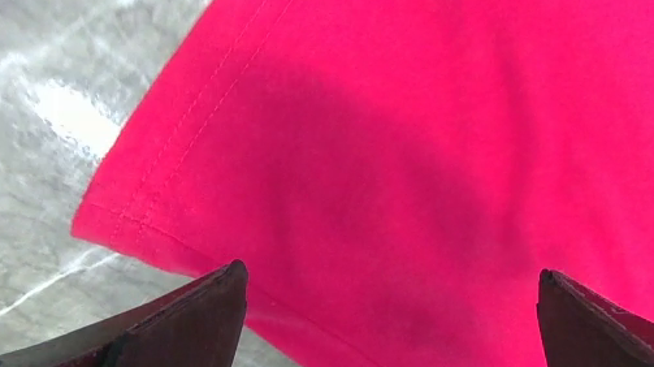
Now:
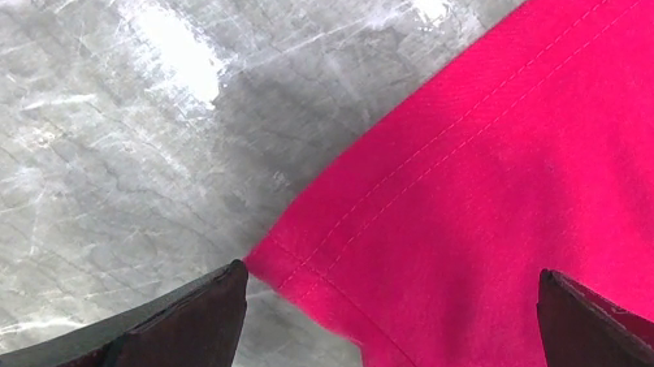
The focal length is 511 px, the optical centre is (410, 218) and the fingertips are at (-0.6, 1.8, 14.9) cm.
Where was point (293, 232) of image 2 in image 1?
[106, 189]
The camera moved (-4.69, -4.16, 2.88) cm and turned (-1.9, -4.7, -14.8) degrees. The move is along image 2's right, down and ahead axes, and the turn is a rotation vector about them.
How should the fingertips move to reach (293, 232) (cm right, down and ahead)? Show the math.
Match in image 1: (106, 189)
Lens distortion: small
Corrected for the turn = (106, 189) rotated by (1.9, 4.7, 14.8) degrees = (177, 105)
Shift in y = 105 - 232 = -127 px
Pixels from centre = 105 - 218 = -113 px
Depth = (focal length * move down - pixels from centre * move ahead) / shift = (511 * (-4.16) - (-113) * 2.88) / (-127) = (-2125.76 - (-325.44)) / (-127) = -1800.32 / (-127) = 14.2 cm
Right of the camera = (x - centre x) * depth / focal length = (293 - 410) * 14.2 / 511 = -3.3 cm
Down from the camera = (y - centre y) * depth / focal length = (232 - 218) * 14.2 / 511 = 0.4 cm
From the fingertips = (right, down, depth) - fingertips = (-3.3, 0.4, 14.2) - (-0.6, 1.8, 14.9) = (-2.7, -1.4, -0.7) cm
If I closed now, would that point be between the fingertips? maybe
